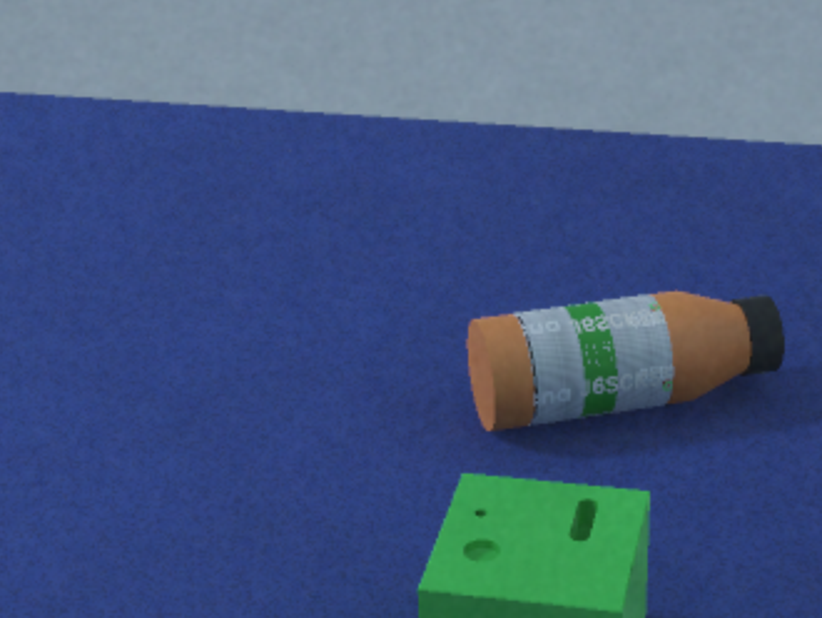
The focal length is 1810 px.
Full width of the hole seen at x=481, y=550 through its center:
1.1 centimeters
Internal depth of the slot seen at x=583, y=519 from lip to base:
1.0 centimeters
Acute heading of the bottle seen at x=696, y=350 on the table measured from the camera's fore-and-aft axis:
79 deg
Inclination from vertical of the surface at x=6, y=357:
90 deg
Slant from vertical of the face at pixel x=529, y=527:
90 deg
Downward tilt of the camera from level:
29 deg
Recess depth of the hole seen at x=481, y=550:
0.3 centimeters
